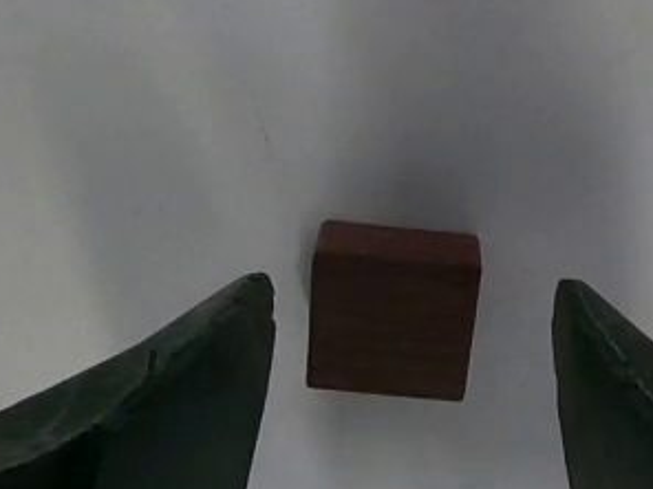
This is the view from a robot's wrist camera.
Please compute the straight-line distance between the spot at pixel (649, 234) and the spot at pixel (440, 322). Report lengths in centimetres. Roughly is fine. About 4cm
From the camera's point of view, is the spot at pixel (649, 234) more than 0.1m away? Yes
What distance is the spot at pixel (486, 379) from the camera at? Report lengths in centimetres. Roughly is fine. About 18cm
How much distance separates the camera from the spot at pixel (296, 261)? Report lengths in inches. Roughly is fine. About 7in
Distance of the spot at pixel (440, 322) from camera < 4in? No
